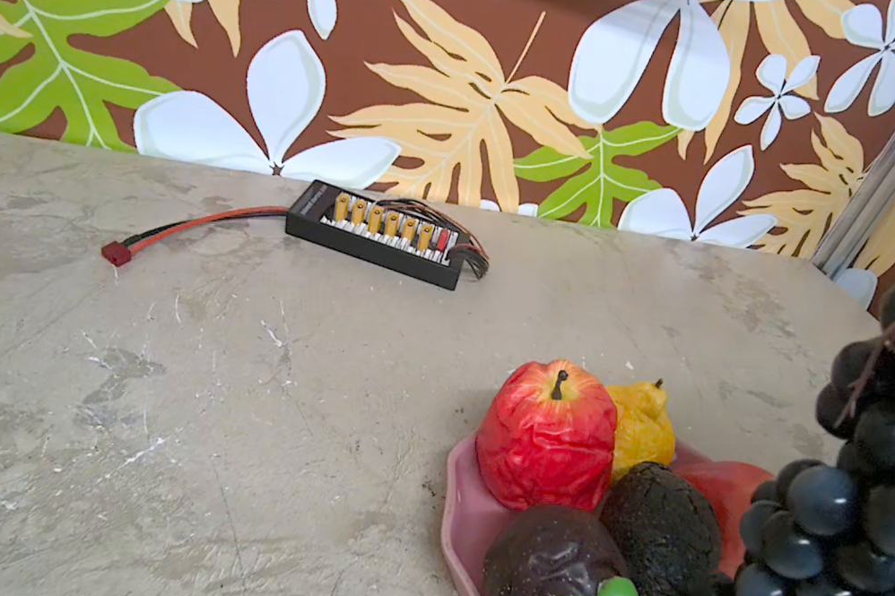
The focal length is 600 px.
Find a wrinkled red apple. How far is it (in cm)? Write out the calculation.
Location: (547, 433)
Endpoints: (478, 432), (614, 437)
Size in pixels = √((614 − 478)² + (437 − 432)²) = 136 px
Real size ≈ 6.5 cm
Depth = focal length × real size ÷ size in pixels = 600 × 6.5 ÷ 136 = 28.7 cm
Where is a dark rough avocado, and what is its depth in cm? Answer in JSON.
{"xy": [655, 512], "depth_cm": 27.1}
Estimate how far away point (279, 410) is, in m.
0.335
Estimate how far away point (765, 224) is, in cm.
78.5
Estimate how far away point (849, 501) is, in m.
0.161
